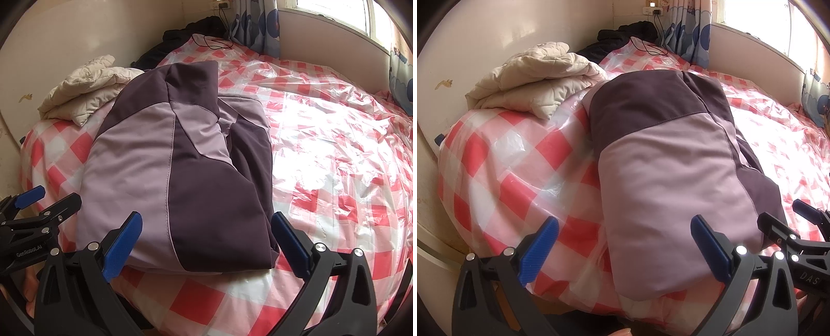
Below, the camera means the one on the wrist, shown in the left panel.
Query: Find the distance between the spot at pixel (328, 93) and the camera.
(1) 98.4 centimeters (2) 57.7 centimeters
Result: (2)
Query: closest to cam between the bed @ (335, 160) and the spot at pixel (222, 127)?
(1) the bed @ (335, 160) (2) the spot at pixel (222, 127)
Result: (2)
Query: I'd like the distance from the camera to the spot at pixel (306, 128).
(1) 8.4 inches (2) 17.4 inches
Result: (2)
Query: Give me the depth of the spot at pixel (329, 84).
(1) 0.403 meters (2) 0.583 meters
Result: (2)
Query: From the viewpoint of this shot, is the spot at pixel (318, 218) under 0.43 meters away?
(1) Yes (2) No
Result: (1)
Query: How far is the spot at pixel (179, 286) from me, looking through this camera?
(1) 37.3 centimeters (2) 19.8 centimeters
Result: (2)
